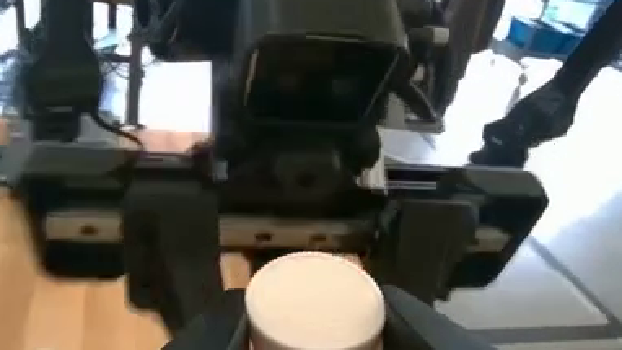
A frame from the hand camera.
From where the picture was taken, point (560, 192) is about 316.1 cm away.
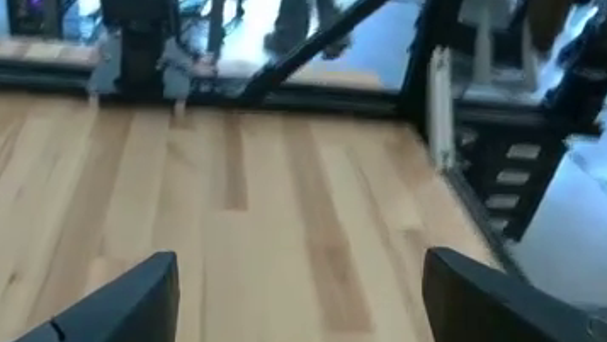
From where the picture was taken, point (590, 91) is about 79.4 cm away.
